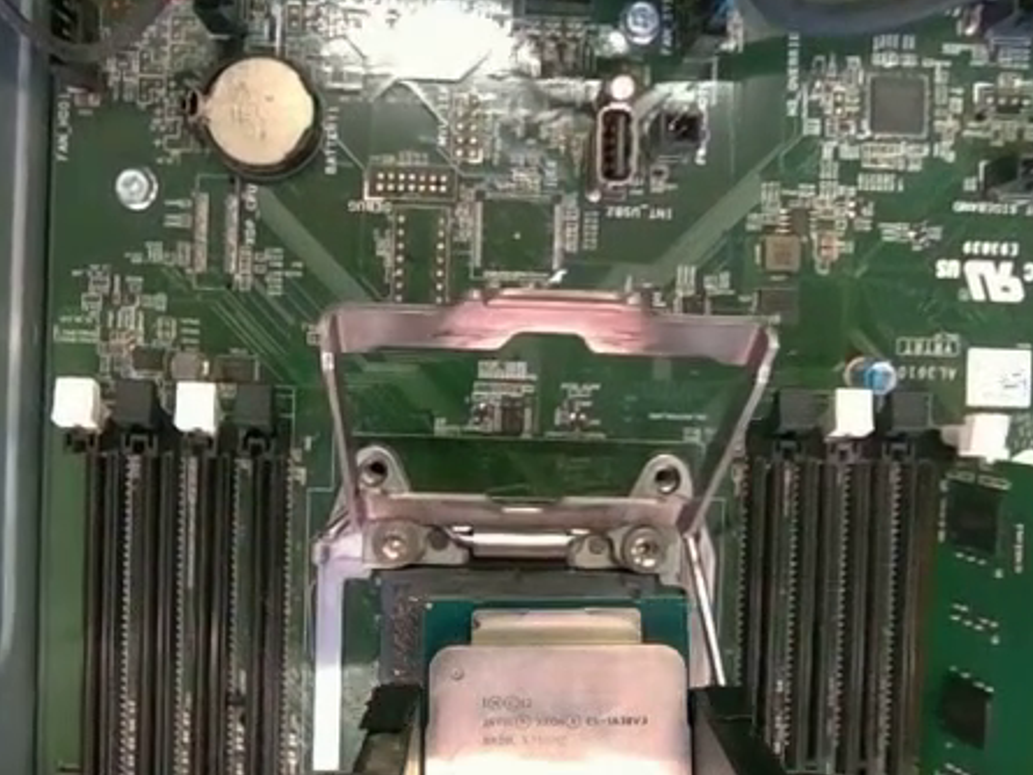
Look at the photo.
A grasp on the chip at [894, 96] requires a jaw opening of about 1.2 cm.
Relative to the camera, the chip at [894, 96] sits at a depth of 18.0 cm.
